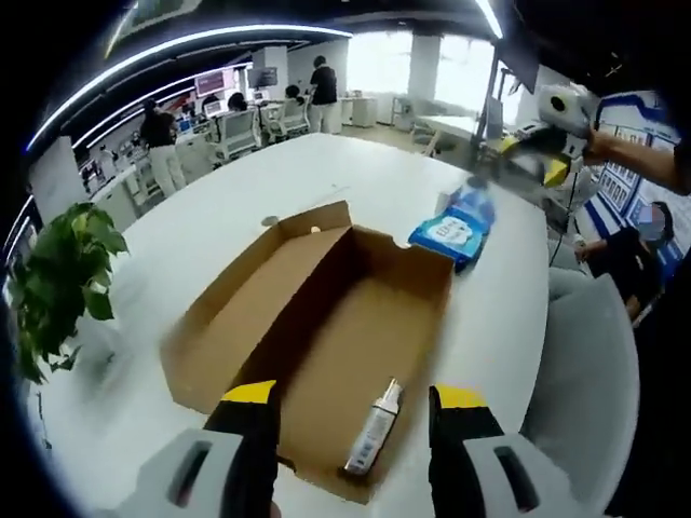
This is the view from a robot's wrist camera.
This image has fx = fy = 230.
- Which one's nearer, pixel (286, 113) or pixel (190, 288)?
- pixel (190, 288)
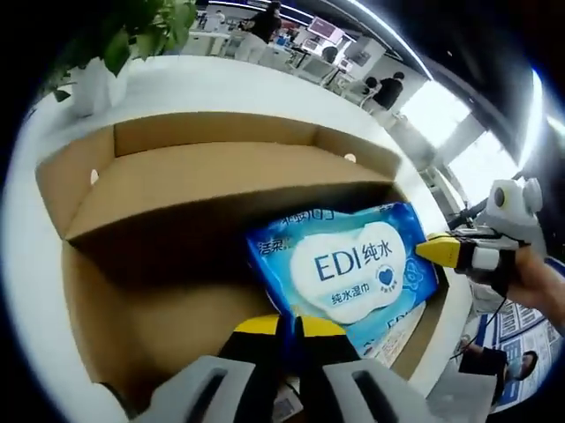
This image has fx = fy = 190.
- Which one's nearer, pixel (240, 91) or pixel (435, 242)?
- pixel (435, 242)
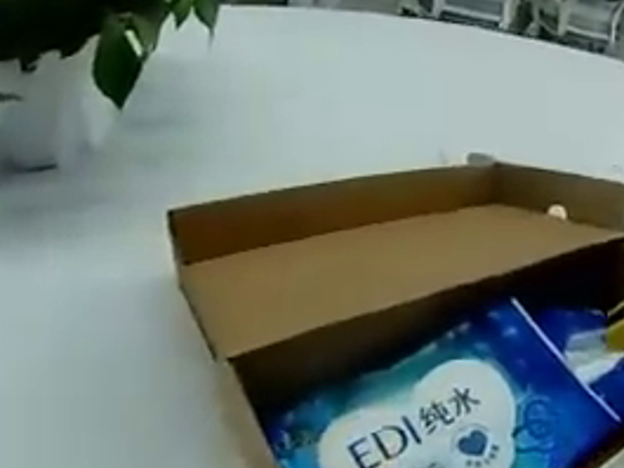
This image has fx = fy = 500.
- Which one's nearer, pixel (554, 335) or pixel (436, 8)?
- pixel (554, 335)
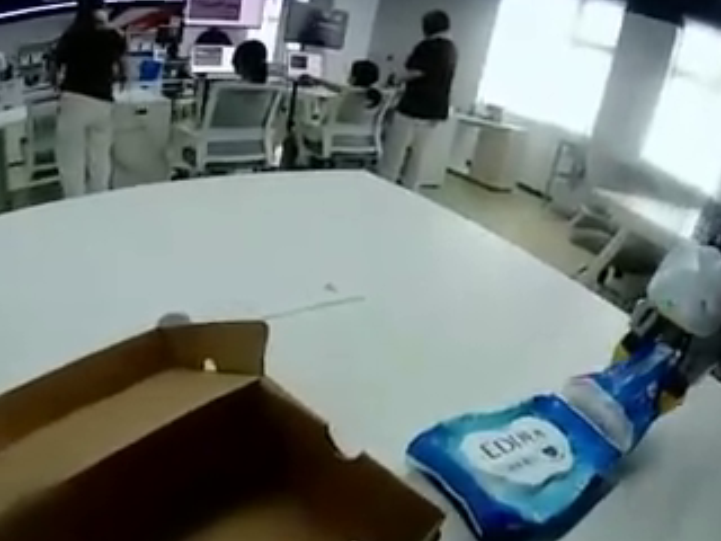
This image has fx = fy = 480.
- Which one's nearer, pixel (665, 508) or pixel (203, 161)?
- pixel (665, 508)
